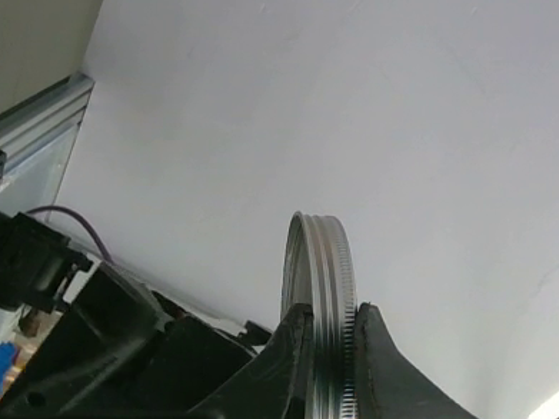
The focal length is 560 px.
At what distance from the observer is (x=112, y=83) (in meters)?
0.828

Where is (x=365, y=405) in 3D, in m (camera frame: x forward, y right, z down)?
(0.081, 0.013, 0.029)

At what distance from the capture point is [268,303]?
970 millimetres

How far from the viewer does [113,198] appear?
0.929m

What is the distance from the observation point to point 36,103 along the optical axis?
2.280ft

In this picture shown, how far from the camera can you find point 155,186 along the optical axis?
35.43 inches

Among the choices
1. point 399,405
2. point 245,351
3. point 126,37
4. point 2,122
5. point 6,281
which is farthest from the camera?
point 126,37

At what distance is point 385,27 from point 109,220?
543mm

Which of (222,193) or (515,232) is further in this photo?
(222,193)

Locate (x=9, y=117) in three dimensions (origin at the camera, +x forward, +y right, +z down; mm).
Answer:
(647, -296, -99)

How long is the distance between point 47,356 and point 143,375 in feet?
0.150

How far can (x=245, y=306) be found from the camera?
0.984 m

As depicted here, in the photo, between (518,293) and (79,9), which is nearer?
(79,9)

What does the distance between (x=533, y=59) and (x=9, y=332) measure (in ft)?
3.509

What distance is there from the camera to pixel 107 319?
25.2 centimetres

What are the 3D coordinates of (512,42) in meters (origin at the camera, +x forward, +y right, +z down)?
(0.680, 0.289, -0.208)

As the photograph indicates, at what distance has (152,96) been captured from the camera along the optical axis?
0.824 meters

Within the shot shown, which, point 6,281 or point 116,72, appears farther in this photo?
point 116,72

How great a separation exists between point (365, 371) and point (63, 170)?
2.963 ft

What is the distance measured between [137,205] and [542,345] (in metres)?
0.710

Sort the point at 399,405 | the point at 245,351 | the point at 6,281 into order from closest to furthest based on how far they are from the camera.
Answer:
1. the point at 399,405
2. the point at 245,351
3. the point at 6,281

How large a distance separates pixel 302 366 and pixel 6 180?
27.56 inches

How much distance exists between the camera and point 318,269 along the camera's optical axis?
14.7 centimetres
